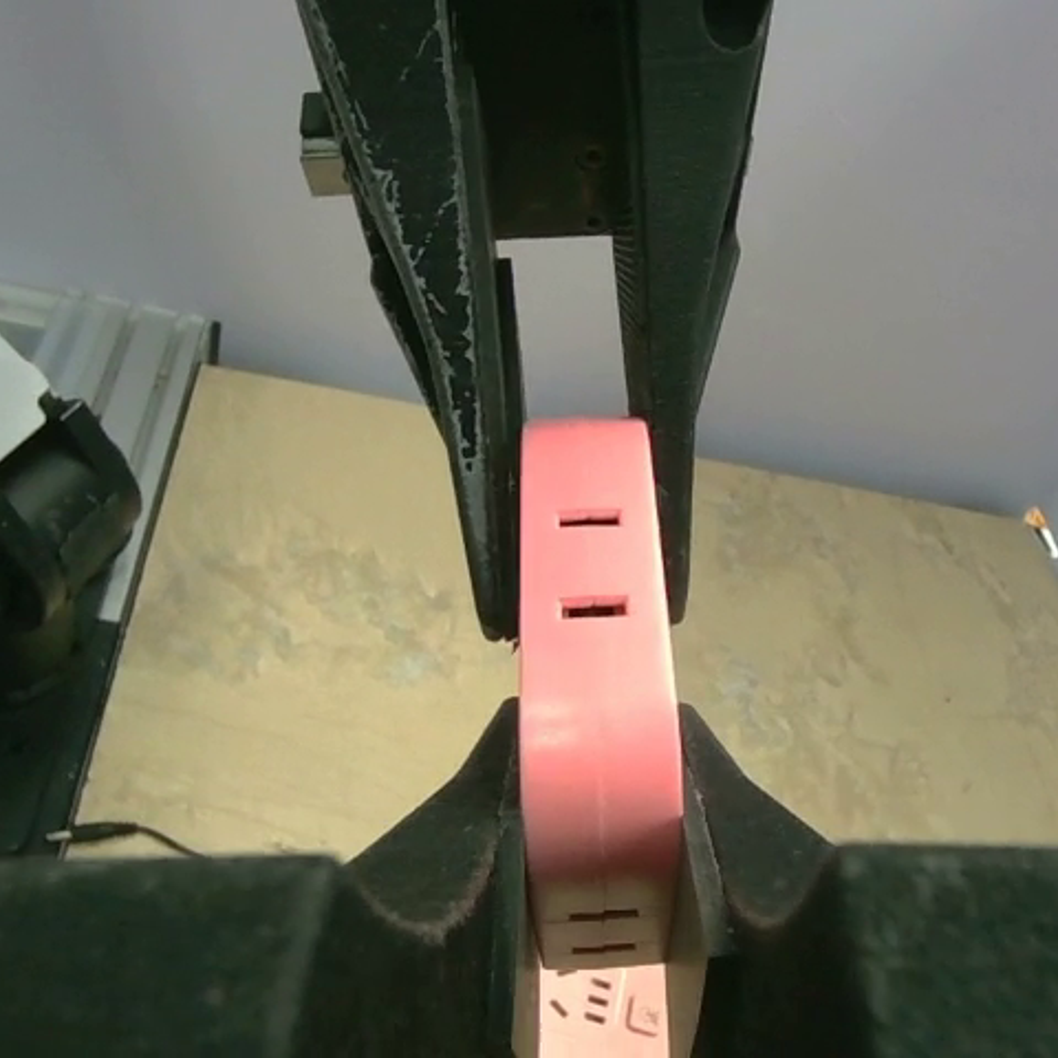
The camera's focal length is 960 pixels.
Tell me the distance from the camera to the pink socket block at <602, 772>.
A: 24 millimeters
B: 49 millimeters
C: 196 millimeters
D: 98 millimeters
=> D
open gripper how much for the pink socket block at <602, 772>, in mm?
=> 16 millimeters
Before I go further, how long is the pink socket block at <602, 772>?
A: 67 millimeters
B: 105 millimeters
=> A
